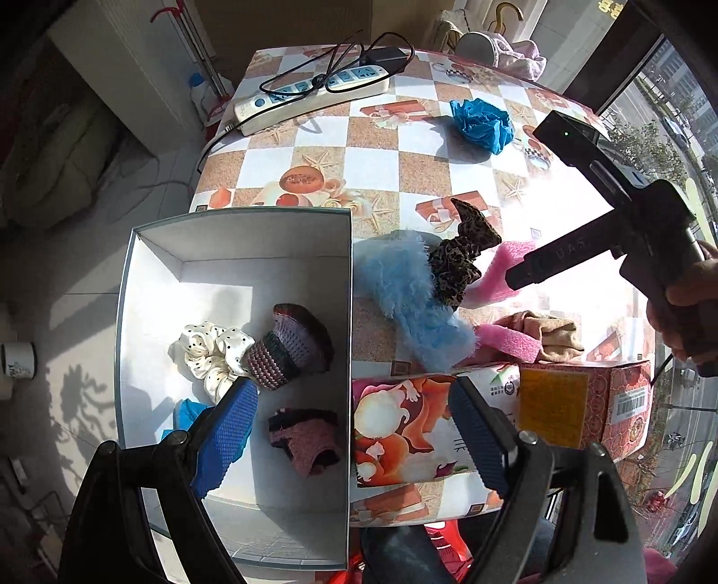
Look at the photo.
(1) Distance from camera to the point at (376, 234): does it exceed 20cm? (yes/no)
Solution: yes
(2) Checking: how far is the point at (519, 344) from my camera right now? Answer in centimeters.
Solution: 20.4cm
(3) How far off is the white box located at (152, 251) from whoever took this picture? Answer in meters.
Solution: 0.219m
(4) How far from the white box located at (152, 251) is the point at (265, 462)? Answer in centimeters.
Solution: 24.6cm
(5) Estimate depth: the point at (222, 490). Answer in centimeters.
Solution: 23.7cm
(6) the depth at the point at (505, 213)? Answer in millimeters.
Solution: 295mm
